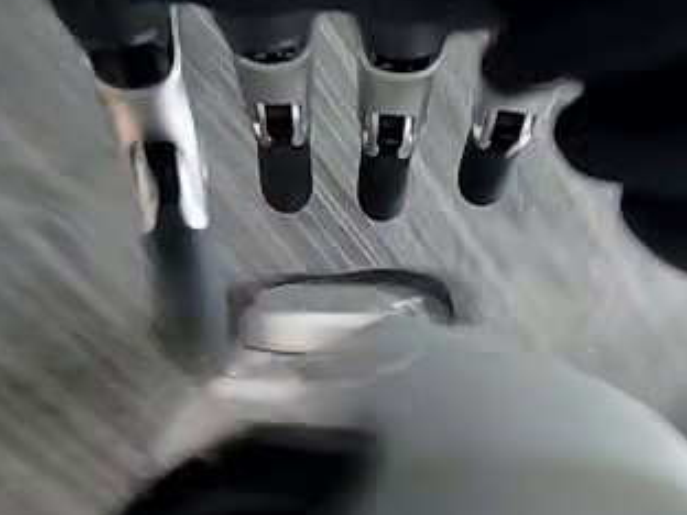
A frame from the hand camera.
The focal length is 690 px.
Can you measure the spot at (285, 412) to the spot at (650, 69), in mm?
Around 82 millimeters
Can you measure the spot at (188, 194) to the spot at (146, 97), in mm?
Around 23 millimeters
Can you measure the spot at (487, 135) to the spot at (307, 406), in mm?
Around 99 millimeters
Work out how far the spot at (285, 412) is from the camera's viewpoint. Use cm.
Around 12.0 centimeters
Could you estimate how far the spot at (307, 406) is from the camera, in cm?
Around 12.0 centimeters
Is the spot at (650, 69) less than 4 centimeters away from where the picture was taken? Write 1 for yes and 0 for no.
0
